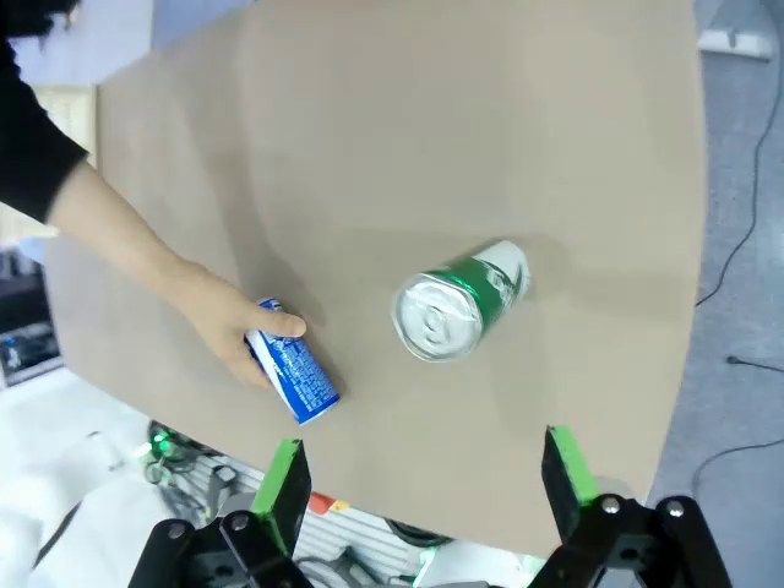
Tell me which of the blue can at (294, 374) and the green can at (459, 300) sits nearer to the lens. The green can
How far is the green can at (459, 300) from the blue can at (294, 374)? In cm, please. 25.9 cm
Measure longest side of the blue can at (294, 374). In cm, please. 9.7 cm
